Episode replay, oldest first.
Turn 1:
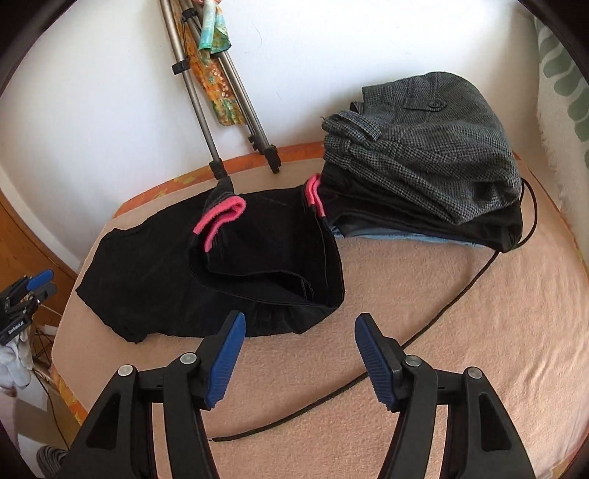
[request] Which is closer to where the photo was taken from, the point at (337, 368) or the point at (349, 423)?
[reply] point at (349, 423)
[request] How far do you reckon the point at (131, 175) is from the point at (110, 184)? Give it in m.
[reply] 0.128
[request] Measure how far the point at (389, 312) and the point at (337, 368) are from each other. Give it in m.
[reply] 0.071
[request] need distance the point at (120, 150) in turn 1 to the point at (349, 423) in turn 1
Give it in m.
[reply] 0.757
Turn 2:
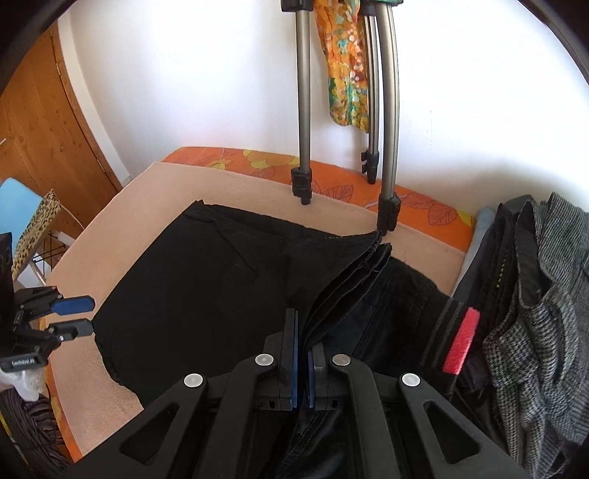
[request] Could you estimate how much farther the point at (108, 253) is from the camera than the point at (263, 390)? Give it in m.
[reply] 0.255
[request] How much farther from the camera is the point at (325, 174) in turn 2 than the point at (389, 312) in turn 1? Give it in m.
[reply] 0.135
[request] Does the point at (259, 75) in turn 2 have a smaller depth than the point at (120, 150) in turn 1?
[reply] Yes
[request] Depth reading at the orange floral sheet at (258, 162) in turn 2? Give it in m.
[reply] 0.390
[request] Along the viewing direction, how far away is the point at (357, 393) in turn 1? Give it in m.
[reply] 0.160
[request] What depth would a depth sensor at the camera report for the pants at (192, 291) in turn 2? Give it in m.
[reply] 0.200
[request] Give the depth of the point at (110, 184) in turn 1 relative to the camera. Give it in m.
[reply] 0.549
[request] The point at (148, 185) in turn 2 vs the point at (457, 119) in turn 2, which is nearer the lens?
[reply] point at (457, 119) in turn 2
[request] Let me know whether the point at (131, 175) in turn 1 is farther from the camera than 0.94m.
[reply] No
